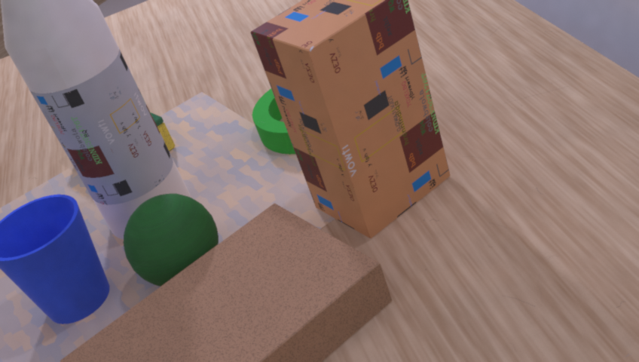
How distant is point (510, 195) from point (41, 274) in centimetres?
34.7

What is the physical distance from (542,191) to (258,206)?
0.762 feet

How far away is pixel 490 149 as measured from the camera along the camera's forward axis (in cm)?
63.2

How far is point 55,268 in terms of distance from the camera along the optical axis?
0.572 metres

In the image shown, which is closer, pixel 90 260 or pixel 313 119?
pixel 313 119

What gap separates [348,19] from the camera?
1.689 ft

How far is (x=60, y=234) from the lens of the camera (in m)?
0.566

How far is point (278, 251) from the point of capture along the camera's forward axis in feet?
1.796

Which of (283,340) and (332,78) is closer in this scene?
(283,340)

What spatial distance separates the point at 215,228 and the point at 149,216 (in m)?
0.052

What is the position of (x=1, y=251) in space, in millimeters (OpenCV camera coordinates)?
(-241, 53, 597)

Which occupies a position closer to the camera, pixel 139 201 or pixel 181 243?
pixel 181 243

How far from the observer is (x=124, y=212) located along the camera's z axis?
0.657 metres

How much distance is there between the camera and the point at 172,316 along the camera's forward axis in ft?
1.723

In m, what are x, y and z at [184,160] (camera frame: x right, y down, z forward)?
(-0.130, -0.020, 0.759)

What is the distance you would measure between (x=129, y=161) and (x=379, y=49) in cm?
23.0

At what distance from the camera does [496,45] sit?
762mm
